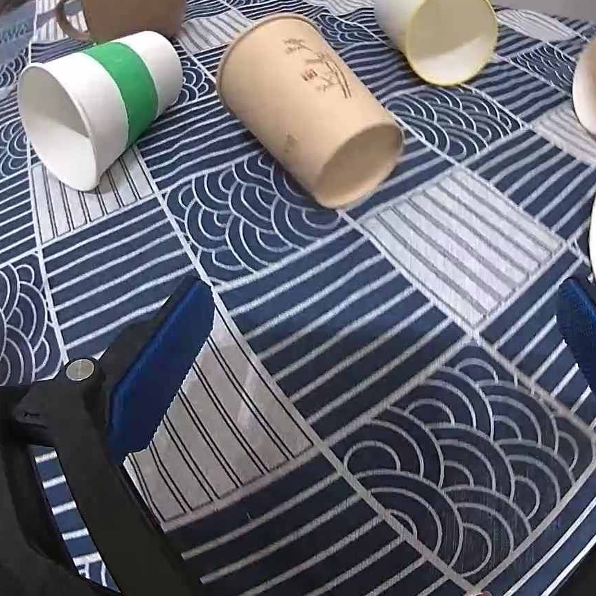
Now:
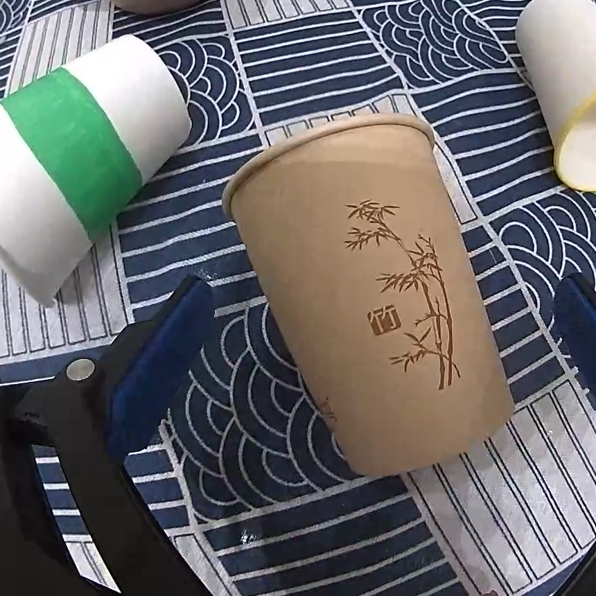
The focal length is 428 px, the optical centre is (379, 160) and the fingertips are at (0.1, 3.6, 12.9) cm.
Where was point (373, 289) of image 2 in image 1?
[301, 65]
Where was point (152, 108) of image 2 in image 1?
[165, 63]
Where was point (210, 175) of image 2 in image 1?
[196, 114]
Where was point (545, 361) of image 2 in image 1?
[438, 161]
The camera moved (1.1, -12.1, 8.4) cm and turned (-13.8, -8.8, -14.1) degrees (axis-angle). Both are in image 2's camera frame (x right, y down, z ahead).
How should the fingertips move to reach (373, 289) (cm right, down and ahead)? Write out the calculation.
Same point in image 1: (301, 65)
Lens distortion: small
With the camera's turn undone = (301, 65) rotated by (13.8, 8.8, 14.1) degrees = (404, -59)
Parallax in y = -59 - 289 = -348 px
Pixels from centre = -59 - 160 = -219 px
Depth = (focal length · move down - pixels from centre · move ahead) / parallax = (428 · (-12.1) - (-219) · 8.4) / (-348) = (-5178.8 - (-1839.6)) / (-348) = -3339.2 / (-348) = 9.6 cm
Right of the camera = (x - centre x) · depth / focal length = (373 - 379) · 9.6 / 428 = -0.1 cm
Down from the camera = (y - centre y) · depth / focal length = (289 - 160) · 9.6 / 428 = 2.9 cm
Offset = (right, down, depth) - fingertips = (-0.1, 2.9, 9.6) - (0.1, 3.6, 12.9) = (-0.2, -0.7, -3.3) cm
If I closed now, would that point be between the fingertips? maybe
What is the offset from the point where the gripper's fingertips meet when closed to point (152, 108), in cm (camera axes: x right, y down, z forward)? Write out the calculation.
Same point in image 1: (165, 63)
Lens distortion: too large to triangulate
Depth by eye ≈ 13.5 cm
Right of the camera ≈ -8.0 cm
Down from the camera ≈ -1.8 cm
Offset = (right, down, depth) - fingertips = (-8.0, -1.8, 13.5) - (0.1, 3.6, 12.9) = (-8.1, -5.4, 0.6) cm
If I closed now, would that point be between the fingertips? no
